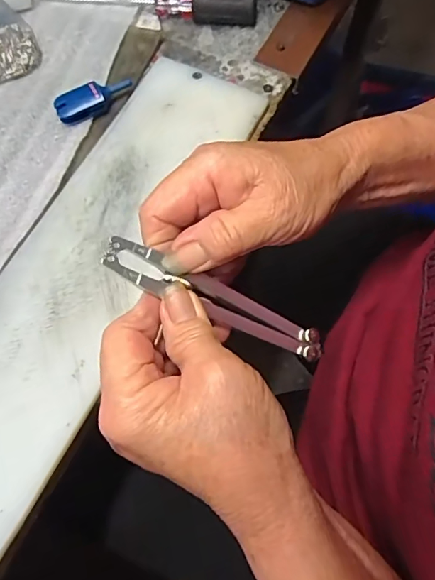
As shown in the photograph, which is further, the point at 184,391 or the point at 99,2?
the point at 99,2

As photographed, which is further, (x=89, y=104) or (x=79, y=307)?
(x=89, y=104)

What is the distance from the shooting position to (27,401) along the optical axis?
262 mm

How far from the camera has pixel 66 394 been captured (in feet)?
0.86

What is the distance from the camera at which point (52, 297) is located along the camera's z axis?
28.8 centimetres

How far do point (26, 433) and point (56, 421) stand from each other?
0.02m

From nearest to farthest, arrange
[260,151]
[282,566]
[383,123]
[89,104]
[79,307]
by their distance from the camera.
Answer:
[282,566]
[260,151]
[383,123]
[79,307]
[89,104]

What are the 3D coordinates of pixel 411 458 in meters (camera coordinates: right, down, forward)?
(0.086, 0.075, 0.213)

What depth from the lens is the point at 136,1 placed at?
0.40m

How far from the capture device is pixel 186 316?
20.9 cm

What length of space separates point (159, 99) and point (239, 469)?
0.28 m

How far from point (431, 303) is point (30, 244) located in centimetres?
23.6

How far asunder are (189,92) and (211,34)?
7.0 centimetres

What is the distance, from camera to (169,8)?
15.30 inches

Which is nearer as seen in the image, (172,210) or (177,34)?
(172,210)

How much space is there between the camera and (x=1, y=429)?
0.26 m

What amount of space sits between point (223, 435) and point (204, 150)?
121 millimetres

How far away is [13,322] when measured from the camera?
0.28m

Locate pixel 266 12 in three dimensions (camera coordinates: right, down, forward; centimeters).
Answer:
(4.0, -22.8, 39.9)

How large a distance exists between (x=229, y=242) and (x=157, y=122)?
0.562ft

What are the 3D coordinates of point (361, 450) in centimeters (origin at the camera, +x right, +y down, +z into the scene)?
(8.0, 8.9, 26.8)

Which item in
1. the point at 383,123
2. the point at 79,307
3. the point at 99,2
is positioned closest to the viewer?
the point at 383,123

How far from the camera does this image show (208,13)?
0.38 metres
